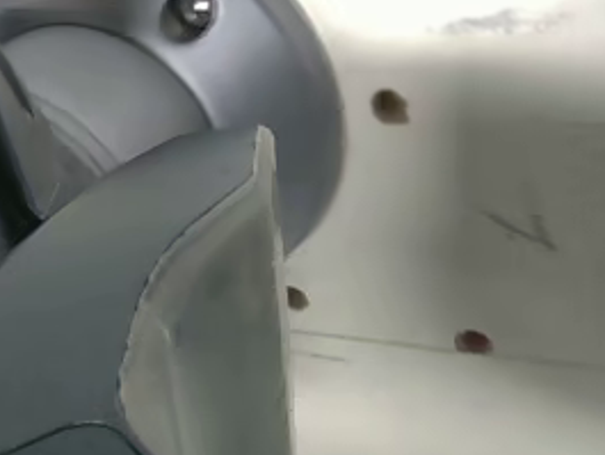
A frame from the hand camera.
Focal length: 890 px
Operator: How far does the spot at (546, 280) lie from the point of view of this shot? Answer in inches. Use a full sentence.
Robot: From where the picture was taken, the spot at (546, 280) is about 8.5 in away.
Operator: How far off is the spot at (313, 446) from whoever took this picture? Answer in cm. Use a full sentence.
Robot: The camera is separated from the spot at (313, 446) by 28.6 cm.
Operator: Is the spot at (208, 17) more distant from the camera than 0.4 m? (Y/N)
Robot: N.
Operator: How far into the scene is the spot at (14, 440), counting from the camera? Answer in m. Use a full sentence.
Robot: The spot at (14, 440) lies at roughly 0.073 m from the camera.
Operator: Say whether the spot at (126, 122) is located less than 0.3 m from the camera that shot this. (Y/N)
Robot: Y.
